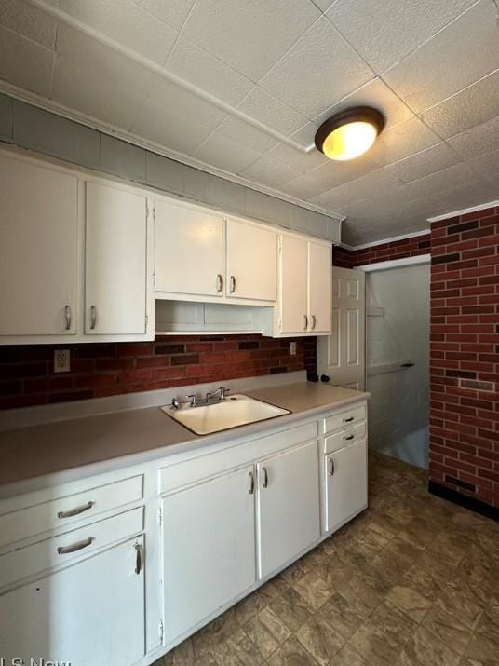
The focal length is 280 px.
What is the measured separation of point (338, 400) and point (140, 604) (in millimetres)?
1492

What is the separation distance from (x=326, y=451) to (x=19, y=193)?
213 cm

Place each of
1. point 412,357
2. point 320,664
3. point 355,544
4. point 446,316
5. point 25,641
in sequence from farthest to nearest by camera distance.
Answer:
point 412,357 > point 446,316 > point 355,544 > point 320,664 > point 25,641

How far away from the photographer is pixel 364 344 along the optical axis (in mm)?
3168

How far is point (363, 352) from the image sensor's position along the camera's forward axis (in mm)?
3148

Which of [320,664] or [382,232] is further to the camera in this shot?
[382,232]

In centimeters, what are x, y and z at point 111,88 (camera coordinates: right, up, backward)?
(-56, 99, -111)

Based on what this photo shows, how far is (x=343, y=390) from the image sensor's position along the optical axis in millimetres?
2246

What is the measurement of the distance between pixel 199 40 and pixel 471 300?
8.31 feet

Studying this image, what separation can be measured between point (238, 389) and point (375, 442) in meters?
2.21

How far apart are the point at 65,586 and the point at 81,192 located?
5.22 ft

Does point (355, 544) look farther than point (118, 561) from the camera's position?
Yes

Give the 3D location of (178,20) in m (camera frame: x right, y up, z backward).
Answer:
(-0.22, 0.98, -0.86)

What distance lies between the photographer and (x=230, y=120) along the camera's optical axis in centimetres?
130

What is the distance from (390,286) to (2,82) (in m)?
3.69

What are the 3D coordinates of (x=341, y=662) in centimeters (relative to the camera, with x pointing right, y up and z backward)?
(40, -145, -126)

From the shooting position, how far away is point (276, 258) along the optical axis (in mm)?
2000

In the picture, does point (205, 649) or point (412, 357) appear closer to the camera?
point (205, 649)

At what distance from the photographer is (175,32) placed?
897 millimetres

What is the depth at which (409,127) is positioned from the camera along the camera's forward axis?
1.35 meters

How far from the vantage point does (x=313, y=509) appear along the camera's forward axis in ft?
5.94

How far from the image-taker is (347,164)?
1.65 metres

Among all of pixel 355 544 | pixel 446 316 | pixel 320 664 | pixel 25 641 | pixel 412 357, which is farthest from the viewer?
pixel 412 357
